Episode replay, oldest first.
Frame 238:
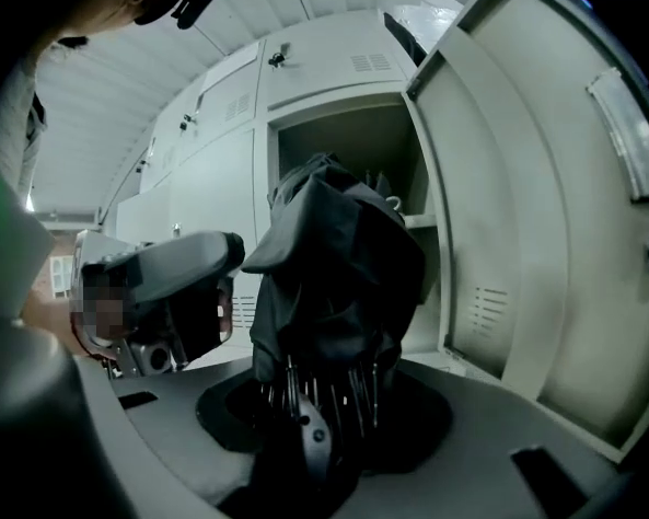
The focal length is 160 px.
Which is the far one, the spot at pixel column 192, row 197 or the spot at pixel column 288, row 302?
That's the spot at pixel column 192, row 197.
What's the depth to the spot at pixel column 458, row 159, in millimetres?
That's 155 millimeters.
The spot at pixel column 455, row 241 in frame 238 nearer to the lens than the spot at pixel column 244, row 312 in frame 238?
Yep
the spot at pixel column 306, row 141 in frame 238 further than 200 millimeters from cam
Yep
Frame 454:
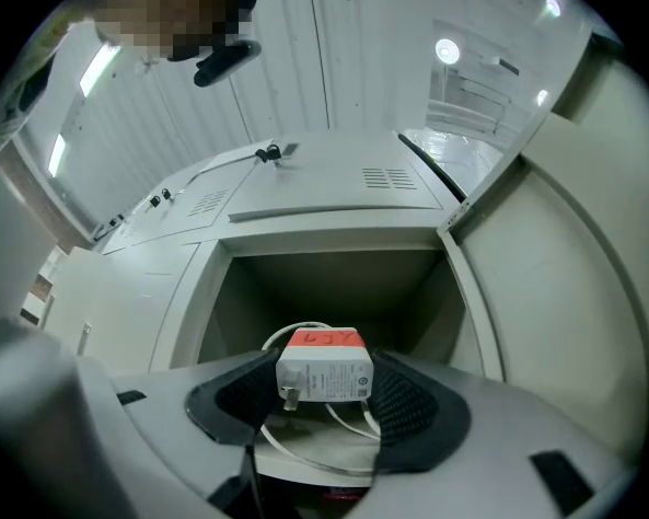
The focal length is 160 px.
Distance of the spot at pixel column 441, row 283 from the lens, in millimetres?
Maybe 213 millimeters.
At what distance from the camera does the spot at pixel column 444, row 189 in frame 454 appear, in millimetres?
I'd estimate 189 millimeters.
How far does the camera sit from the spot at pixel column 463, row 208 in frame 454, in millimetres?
Depth: 120 millimeters.
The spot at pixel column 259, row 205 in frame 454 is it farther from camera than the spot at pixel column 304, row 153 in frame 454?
Nope
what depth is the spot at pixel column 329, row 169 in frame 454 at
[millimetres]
About 237 millimeters from the camera.
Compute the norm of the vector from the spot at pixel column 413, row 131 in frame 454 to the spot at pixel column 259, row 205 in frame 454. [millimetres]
Around 628 millimeters.
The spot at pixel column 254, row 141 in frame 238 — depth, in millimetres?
It's about 260 millimeters away.
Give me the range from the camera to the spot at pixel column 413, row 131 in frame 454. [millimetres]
I'd estimate 475 millimeters.
